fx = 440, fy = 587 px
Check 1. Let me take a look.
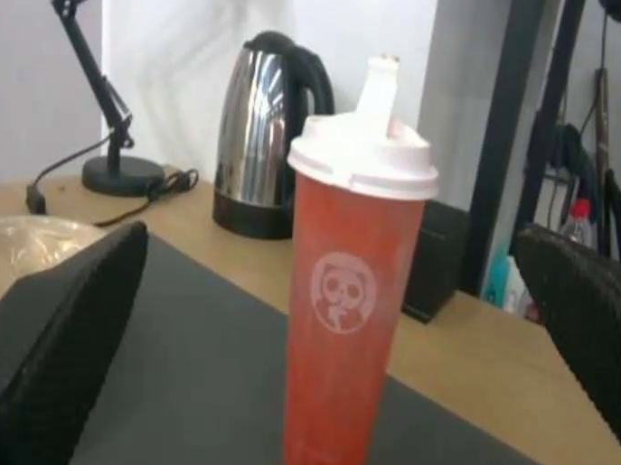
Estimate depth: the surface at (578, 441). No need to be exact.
roughly 410 millimeters
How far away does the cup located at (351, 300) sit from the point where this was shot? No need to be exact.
roughly 249 millimeters
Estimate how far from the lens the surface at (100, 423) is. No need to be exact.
roughly 321 millimeters
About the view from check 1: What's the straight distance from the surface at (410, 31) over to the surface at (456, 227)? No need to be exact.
roughly 244 millimeters
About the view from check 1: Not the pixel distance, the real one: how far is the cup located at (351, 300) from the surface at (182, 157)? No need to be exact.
roughly 842 millimeters
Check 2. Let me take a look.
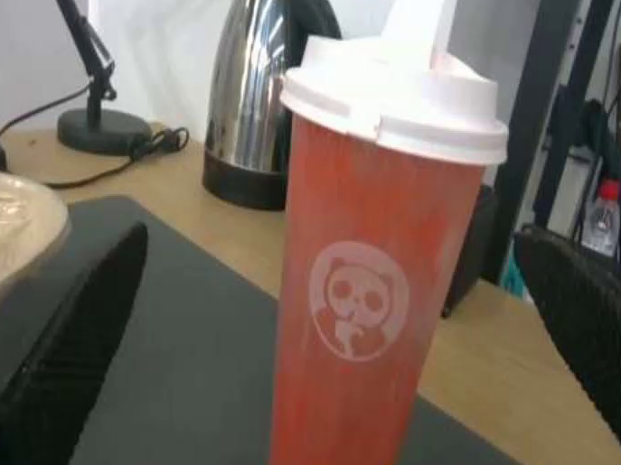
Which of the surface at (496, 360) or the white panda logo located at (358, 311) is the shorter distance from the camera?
the white panda logo located at (358, 311)
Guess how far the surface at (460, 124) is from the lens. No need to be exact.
roughly 145 millimeters
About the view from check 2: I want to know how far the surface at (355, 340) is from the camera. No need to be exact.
roughly 168 millimeters
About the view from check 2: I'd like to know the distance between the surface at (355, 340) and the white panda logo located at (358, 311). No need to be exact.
roughly 10 millimeters
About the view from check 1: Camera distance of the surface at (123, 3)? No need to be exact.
roughly 1064 millimeters
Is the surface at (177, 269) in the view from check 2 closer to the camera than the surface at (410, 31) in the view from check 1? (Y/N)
Y
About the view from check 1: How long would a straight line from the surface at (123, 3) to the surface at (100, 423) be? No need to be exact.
roughly 963 millimeters
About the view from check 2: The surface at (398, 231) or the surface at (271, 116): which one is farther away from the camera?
the surface at (271, 116)
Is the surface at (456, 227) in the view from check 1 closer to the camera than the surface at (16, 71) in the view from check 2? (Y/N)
Y
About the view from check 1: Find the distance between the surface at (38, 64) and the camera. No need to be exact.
roughly 1024 millimeters
